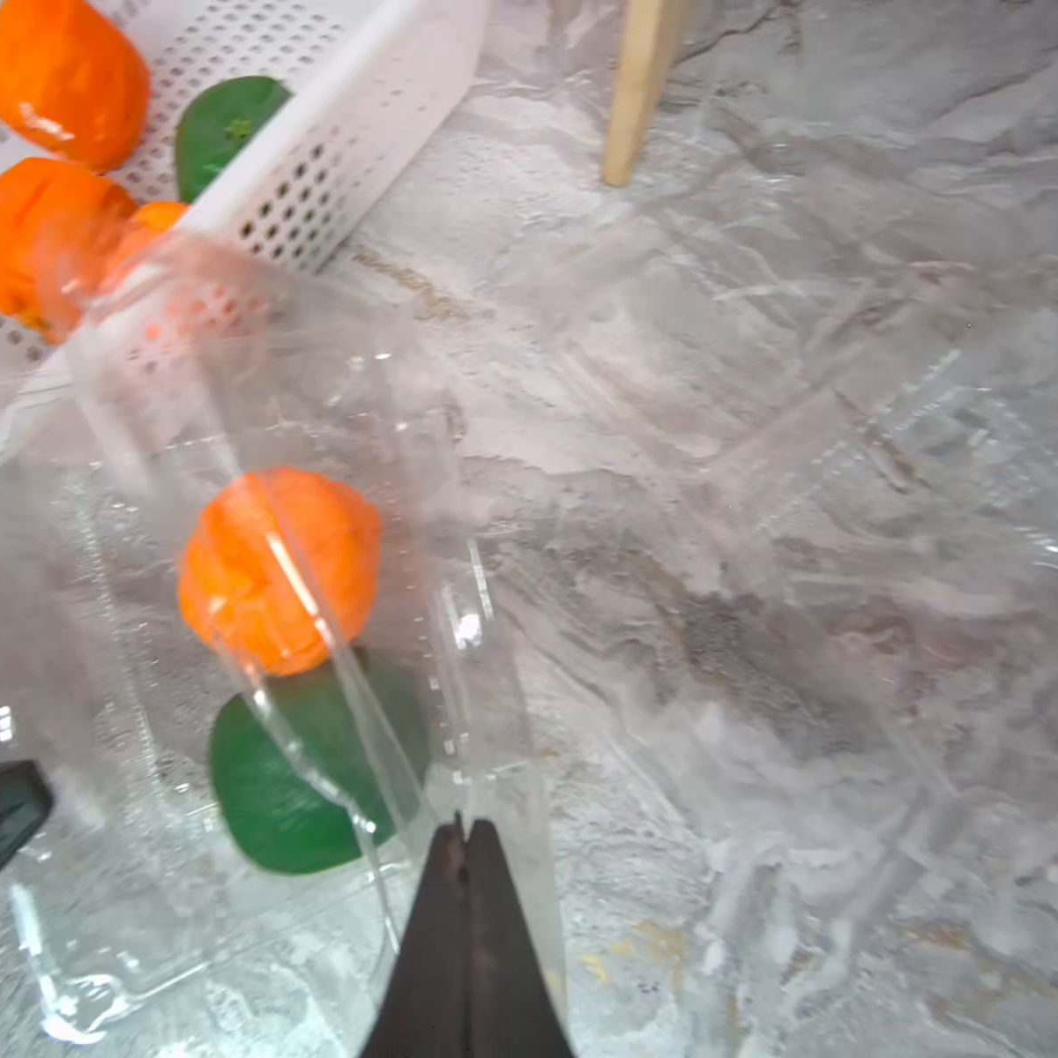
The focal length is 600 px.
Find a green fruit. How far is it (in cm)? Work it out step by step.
Position in the image: (235, 104)
Edge pixels: (175, 170), (261, 76)
Span in pixels = √((261 − 175)² + (170 − 76)²) = 127 px
Actual span ≈ 5.7 cm
Depth = focal length × actual span / span in pixels = 600 × 5.7 / 127 = 26.9 cm
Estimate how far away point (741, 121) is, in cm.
31.7
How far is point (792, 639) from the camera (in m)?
0.24
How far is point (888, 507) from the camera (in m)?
0.25
